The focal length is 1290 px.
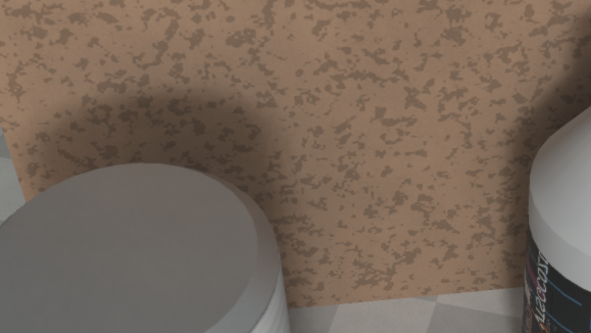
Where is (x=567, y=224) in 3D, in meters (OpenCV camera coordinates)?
(0.066, 0.014, 0.310)

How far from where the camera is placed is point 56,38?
0.34m

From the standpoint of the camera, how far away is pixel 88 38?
34.0 cm

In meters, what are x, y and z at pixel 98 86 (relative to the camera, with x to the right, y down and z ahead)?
(-0.053, -0.022, 0.351)

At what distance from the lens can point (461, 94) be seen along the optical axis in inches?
14.11

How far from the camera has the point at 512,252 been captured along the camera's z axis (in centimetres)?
40.3

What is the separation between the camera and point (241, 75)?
35.1 centimetres

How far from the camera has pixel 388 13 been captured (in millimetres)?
339

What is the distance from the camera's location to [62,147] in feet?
1.20

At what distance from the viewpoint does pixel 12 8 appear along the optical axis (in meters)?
0.33

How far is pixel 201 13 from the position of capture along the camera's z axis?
336 mm
